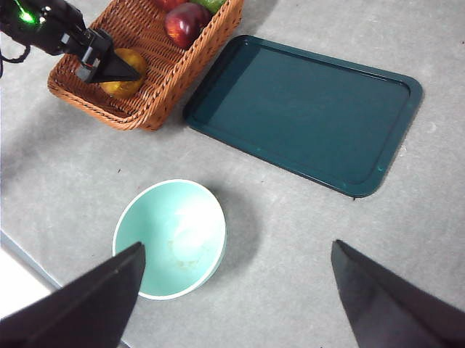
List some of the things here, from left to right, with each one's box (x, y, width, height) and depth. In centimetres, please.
- brown wicker basket: [48, 0, 195, 130], 51.6 cm
- mint green bowl: [113, 179, 113, 121], 39.0 cm
- red apple: [164, 3, 47, 46], 43.4 cm
- dark green tray: [184, 36, 238, 161], 38.5 cm

